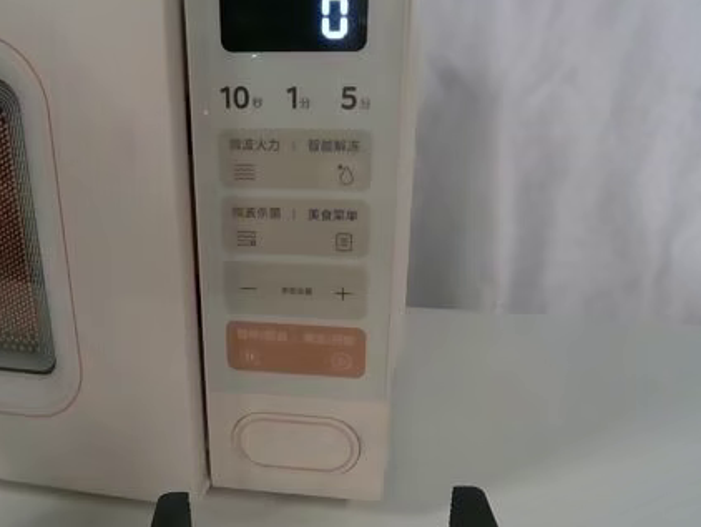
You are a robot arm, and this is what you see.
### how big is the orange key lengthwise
approximately 5.9 cm

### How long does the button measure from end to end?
approximately 5.8 cm

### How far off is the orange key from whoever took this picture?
approximately 27.5 cm

